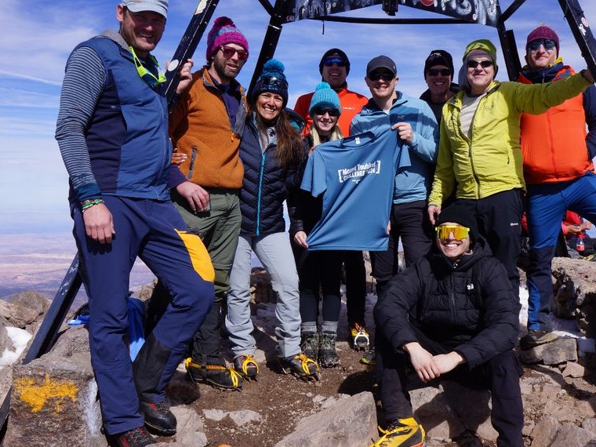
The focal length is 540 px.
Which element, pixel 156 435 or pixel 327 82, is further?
pixel 327 82

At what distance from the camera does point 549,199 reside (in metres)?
4.82

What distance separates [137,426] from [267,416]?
1143 millimetres

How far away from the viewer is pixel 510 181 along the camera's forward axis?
15.0 ft

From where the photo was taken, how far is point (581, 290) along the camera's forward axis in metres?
6.19

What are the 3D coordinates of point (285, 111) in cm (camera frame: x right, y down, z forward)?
(-11, -107, 525)

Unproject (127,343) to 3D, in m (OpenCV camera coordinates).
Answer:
(-1.27, 0.90, 4.21)

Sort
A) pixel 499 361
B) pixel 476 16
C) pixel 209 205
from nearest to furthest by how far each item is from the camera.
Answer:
pixel 499 361 < pixel 209 205 < pixel 476 16

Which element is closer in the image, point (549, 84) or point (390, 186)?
point (549, 84)

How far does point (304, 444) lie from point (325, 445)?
0.53 feet

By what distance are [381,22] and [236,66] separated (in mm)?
2633

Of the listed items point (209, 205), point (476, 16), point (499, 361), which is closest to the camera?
point (499, 361)

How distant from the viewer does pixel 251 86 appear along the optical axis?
18.6ft

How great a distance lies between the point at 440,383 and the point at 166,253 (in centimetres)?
249

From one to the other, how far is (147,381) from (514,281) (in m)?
3.16

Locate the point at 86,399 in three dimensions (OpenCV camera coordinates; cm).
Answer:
(-144, 121, 389)

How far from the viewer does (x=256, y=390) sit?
16.5 feet

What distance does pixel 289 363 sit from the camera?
5.27 m

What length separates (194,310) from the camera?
13.1 feet

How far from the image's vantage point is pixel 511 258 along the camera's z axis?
461 cm

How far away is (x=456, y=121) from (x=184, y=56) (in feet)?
7.81

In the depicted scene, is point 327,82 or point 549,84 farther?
point 327,82

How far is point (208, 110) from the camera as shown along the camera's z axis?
471cm
